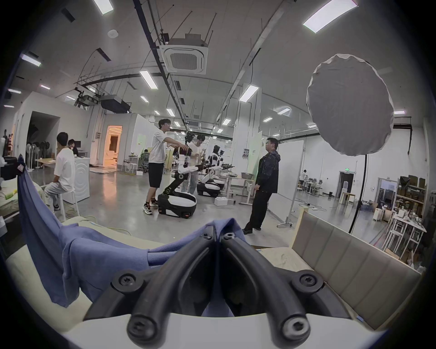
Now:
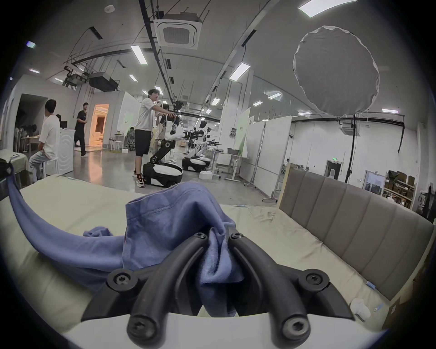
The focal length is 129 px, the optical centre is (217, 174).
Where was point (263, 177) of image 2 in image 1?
[277, 201]
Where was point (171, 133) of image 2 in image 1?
[184, 166]
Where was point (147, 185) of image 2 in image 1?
[162, 215]
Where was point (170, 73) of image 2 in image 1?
[180, 94]
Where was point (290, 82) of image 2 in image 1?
[298, 96]
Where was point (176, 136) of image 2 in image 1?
[189, 169]
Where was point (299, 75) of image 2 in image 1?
[313, 111]
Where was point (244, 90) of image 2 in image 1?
[253, 109]
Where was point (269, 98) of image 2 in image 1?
[279, 114]
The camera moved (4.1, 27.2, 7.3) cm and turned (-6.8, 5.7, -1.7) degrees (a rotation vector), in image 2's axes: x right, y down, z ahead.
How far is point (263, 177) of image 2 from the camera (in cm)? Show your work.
Same point in image 1: (277, 201)
Lens distortion: too large to triangulate
Depth ≈ 296.3 cm
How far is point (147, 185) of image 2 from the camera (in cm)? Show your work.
Same point in image 1: (162, 215)
Lens distortion: too large to triangulate
Depth ≈ 208.8 cm
